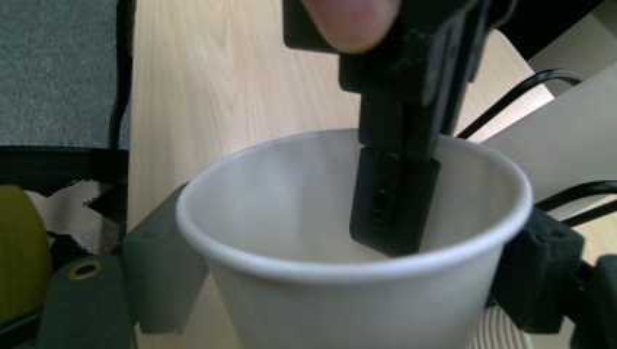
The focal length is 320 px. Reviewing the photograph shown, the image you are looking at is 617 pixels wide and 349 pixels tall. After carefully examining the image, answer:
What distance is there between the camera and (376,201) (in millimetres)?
86

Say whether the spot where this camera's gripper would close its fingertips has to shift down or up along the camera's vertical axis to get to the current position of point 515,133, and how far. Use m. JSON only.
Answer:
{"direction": "up", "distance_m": 0.032}

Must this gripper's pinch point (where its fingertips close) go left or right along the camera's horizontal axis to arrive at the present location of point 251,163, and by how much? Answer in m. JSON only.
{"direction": "left", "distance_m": 0.025}

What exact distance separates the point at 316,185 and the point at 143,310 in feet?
0.183

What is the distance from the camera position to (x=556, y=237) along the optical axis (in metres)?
0.064

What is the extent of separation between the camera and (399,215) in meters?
0.085

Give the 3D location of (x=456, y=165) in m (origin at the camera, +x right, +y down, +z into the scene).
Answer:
(0.039, -0.002, 0.084)

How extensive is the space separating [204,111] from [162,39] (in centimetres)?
8.3

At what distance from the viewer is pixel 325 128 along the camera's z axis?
0.912 ft

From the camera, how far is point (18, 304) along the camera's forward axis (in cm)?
18.0

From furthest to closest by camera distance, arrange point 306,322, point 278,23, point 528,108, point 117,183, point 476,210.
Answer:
point 528,108 → point 278,23 → point 117,183 → point 476,210 → point 306,322

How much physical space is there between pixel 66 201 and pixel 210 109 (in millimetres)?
131

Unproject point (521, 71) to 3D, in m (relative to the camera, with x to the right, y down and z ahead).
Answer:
(0.353, -0.169, 0.518)

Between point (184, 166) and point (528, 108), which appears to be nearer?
point (184, 166)

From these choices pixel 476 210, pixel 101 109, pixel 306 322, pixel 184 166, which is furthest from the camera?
pixel 101 109

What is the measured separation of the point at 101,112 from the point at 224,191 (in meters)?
1.019

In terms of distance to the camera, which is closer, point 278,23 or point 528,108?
point 278,23

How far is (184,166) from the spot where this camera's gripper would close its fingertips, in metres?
0.136

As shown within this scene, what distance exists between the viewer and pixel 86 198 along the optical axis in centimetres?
24.7

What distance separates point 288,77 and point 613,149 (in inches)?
9.21

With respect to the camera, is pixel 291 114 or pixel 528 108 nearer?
pixel 291 114

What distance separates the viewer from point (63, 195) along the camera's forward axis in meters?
0.244

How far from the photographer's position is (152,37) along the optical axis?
26.5 centimetres

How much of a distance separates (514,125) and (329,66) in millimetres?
187

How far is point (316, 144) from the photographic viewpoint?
0.095 meters

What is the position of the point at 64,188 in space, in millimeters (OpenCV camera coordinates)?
(-194, 11, 251)

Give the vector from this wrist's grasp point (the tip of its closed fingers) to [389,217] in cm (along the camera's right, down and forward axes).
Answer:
(1.3, 0.5, -2.8)
